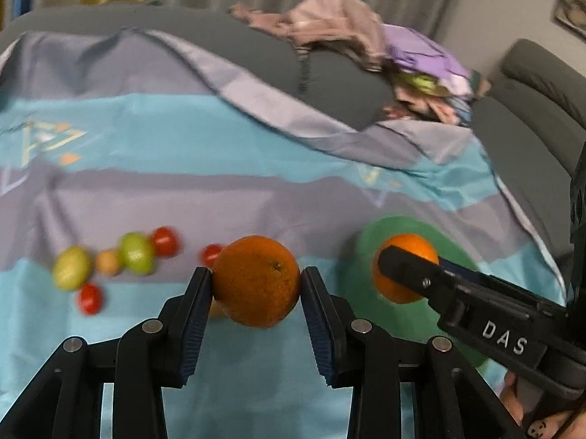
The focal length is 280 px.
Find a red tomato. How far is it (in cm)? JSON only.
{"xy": [166, 241], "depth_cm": 26.2}
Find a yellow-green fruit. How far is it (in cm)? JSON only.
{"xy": [71, 274], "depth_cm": 20.1}
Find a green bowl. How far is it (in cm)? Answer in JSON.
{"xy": [359, 277], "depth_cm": 23.4}
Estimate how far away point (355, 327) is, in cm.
7.6
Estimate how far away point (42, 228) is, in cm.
22.0
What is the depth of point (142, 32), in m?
0.429
